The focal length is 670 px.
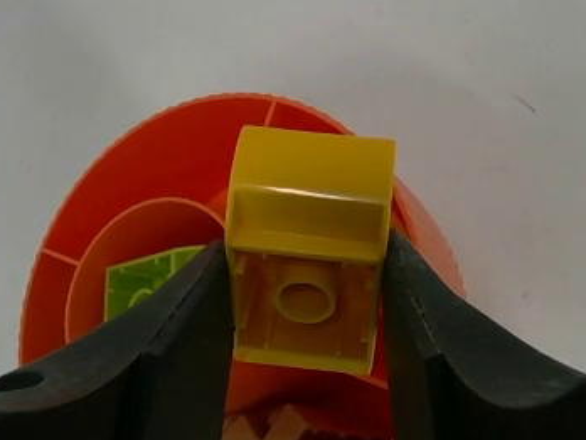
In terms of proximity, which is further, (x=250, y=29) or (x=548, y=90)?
(x=250, y=29)

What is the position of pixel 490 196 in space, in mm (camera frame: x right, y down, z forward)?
(83, -10, 275)

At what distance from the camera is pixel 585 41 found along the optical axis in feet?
0.891

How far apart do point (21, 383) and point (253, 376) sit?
127 millimetres

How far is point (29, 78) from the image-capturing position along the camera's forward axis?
41.3 cm

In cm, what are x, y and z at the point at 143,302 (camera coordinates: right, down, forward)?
(-2.3, 1.3, 10.7)

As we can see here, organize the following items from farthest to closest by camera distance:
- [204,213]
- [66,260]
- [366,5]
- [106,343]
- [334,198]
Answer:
[366,5] > [66,260] > [204,213] > [334,198] > [106,343]

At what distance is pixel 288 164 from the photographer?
0.411 ft

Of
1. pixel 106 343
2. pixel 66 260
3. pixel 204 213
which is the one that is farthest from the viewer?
pixel 66 260

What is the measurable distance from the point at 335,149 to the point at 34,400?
74mm

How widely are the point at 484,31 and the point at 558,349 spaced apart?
0.464 feet

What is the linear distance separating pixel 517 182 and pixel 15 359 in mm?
270

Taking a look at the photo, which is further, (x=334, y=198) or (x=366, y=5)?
(x=366, y=5)

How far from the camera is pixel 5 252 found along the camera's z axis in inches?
15.16

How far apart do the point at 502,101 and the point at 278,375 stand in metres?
0.157

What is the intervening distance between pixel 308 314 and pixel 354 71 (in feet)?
0.657

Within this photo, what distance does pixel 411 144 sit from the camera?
0.295 metres

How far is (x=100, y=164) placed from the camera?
24.3cm

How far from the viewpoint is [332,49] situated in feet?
1.063

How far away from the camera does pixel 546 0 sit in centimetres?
28.3

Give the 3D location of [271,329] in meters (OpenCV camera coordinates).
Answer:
(-0.004, 0.023, 0.144)

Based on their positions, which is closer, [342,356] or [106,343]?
[106,343]

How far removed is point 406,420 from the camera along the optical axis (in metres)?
0.099
